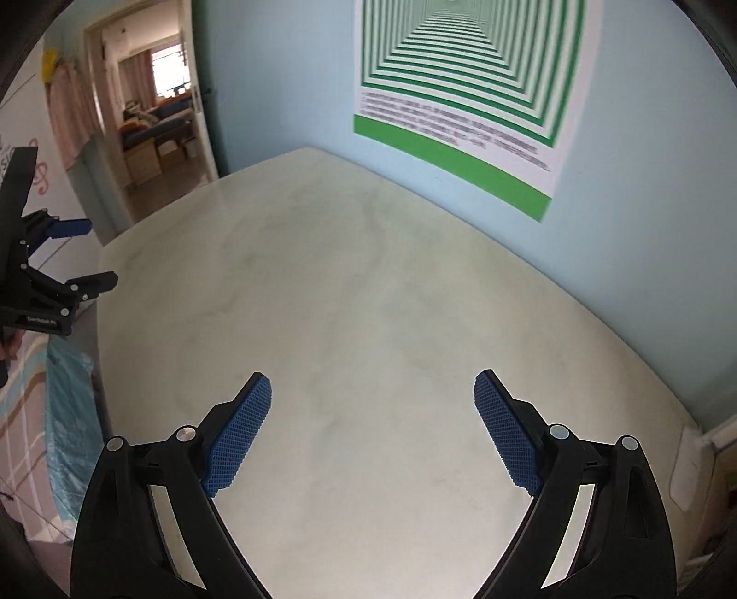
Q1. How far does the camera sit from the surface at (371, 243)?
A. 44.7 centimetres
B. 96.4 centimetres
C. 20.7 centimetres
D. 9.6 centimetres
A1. A

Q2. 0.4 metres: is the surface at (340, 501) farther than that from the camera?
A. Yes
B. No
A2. B

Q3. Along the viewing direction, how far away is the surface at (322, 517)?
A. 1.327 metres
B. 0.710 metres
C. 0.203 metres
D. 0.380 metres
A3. C

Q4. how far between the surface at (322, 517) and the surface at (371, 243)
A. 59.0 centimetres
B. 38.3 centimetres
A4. B

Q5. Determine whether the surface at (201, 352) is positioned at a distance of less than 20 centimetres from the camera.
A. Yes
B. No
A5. B

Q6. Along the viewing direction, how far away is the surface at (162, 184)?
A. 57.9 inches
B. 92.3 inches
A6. B

